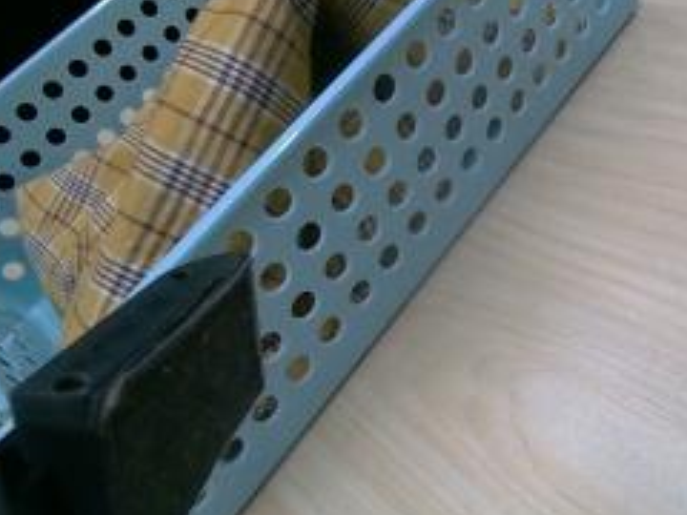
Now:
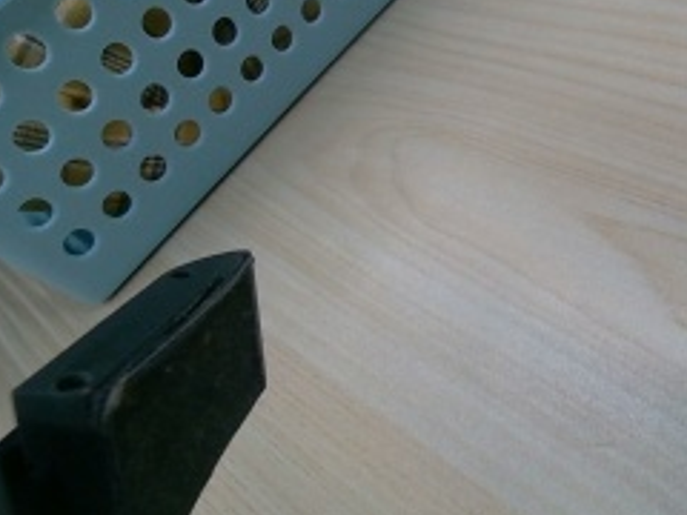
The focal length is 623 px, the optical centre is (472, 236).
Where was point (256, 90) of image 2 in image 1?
[365, 312]
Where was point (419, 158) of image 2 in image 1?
[540, 400]
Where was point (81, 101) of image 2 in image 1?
hidden
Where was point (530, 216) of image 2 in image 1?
[674, 494]
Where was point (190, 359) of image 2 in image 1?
on the gripper
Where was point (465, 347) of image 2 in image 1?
out of view
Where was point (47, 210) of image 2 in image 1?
hidden
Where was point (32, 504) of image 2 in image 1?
on the gripper
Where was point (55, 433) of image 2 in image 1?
on the gripper
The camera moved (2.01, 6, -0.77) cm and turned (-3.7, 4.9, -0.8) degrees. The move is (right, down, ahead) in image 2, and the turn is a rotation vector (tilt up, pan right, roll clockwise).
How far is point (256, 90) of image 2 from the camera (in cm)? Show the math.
Same point in image 1: (365, 312)
Lens distortion: small
With the camera's turn undone = (365, 312) rotated by (3.7, -4.9, 0.8) degrees = (309, 271)
Shift in y = 271 - 90 = 181 px
Pixels from centre = 271 - 236 = 35 px
Depth = (focal length * move down - pixels from centre * move ahead) / shift = (623 * 6 - 35 * (-0.77)) / 181 = (3738 - (-26.95)) / 181 = 3764.95 / 181 = 20.8 cm
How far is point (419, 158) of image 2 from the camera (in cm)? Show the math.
Same point in image 1: (540, 400)
Lens distortion: small
With the camera's turn undone = (540, 400) rotated by (3.7, -4.9, 0.8) degrees = (484, 357)
Shift in y = 357 - 158 = 199 px
Pixels from centre = 357 - 236 = 121 px
Depth = (focal length * move down - pixels from centre * move ahead) / shift = (623 * 6 - 121 * (-0.77)) / 199 = (3738 - (-93.17)) / 199 = 3831.17 / 199 = 19.3 cm
